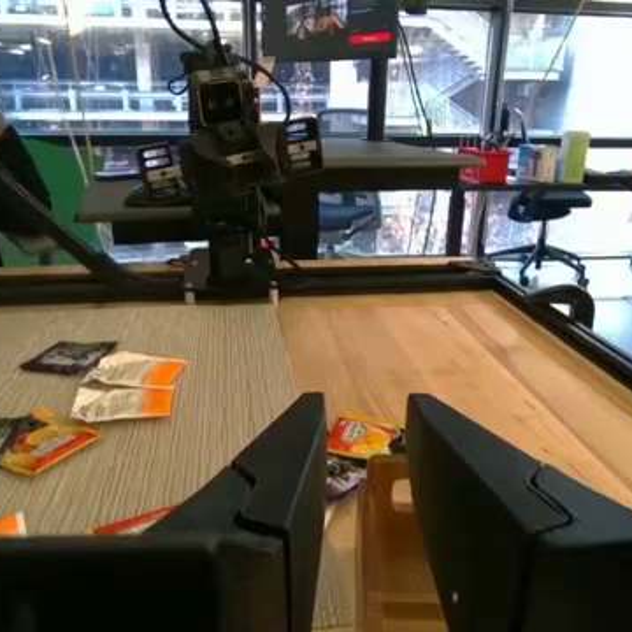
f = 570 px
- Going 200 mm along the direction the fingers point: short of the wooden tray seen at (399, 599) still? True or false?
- false
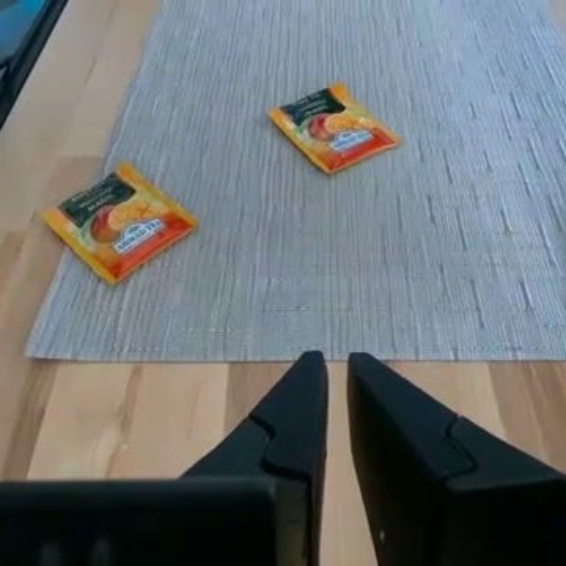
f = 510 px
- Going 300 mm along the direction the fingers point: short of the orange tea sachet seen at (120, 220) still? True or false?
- false
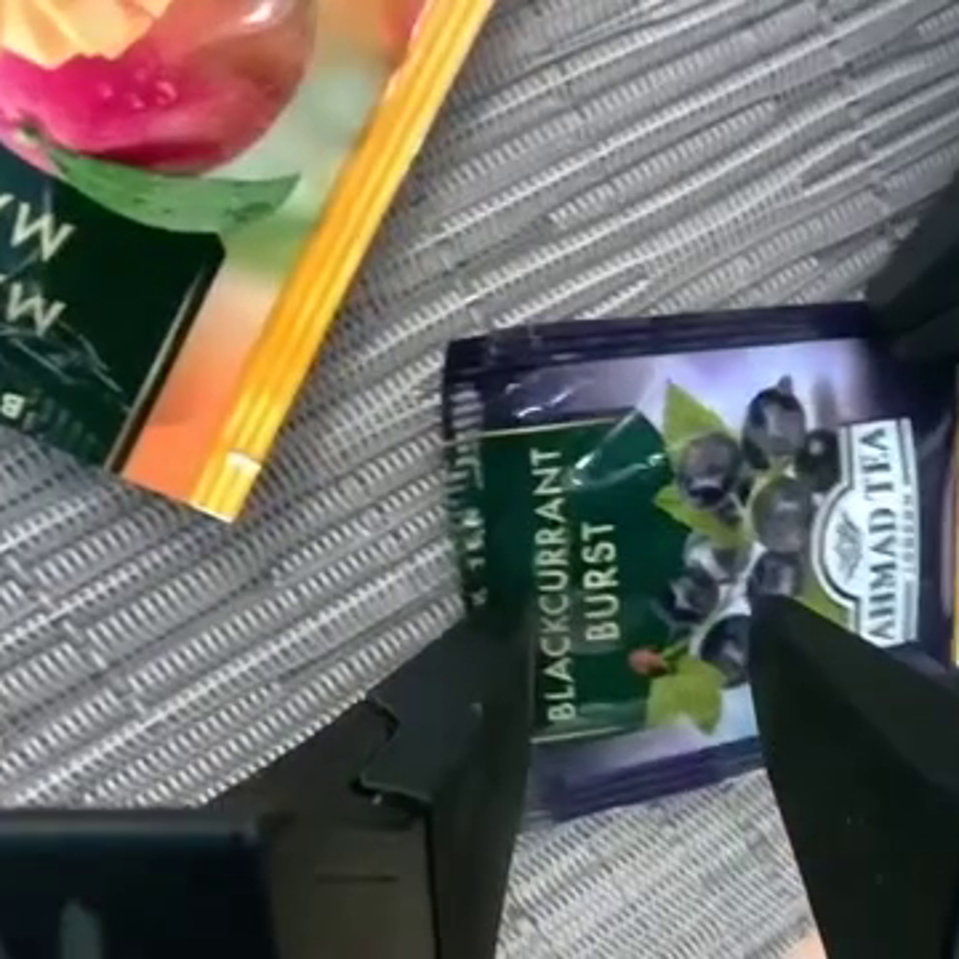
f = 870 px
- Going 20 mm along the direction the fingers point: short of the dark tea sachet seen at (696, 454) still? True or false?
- false
